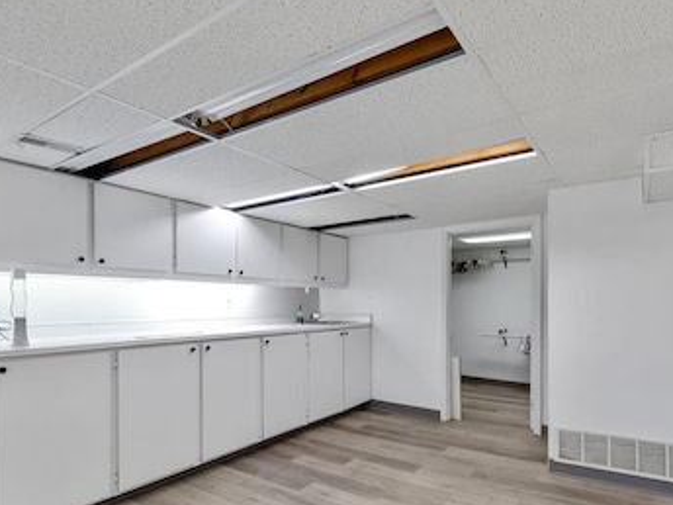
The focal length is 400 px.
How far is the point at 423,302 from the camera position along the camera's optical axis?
15.0 ft

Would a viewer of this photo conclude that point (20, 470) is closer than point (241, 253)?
Yes

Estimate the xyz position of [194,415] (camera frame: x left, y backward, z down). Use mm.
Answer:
(1064, -2807, 1231)

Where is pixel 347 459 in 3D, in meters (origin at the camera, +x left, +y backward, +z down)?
(-0.08, -3.14, 1.73)

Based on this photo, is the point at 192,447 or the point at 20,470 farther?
the point at 192,447

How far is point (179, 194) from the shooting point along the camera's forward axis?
318 cm

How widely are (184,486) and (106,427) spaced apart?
727mm

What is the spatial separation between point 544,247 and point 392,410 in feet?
7.92

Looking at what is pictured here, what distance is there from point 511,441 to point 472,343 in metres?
3.40

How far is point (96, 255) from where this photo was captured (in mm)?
2729

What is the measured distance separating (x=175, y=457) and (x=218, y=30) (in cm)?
261

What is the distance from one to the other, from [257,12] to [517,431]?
419cm

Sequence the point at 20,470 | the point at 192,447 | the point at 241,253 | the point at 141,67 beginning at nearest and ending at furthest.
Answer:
the point at 141,67 < the point at 20,470 < the point at 192,447 < the point at 241,253

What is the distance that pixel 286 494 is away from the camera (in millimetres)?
2509

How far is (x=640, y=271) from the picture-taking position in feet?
9.61

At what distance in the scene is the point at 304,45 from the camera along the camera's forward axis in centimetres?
149

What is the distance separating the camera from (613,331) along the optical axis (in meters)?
2.96

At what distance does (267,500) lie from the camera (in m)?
2.43

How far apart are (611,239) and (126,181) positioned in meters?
3.51

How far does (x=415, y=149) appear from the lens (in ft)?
7.93

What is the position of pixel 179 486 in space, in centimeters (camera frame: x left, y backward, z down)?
(112, -259, 166)

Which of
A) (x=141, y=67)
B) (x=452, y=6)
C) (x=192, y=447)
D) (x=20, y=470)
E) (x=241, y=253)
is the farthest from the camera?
(x=241, y=253)

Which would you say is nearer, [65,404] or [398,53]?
[398,53]
